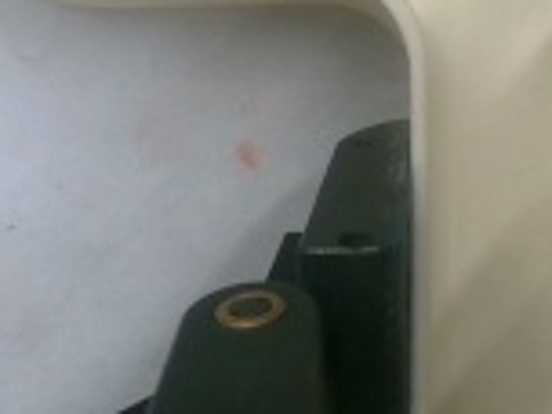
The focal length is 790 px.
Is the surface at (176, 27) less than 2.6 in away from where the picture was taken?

no

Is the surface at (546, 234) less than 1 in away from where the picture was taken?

no

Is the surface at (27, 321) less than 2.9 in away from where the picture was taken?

no

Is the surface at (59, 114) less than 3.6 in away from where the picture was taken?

no

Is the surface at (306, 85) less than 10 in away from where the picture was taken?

yes

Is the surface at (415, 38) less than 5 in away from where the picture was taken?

yes

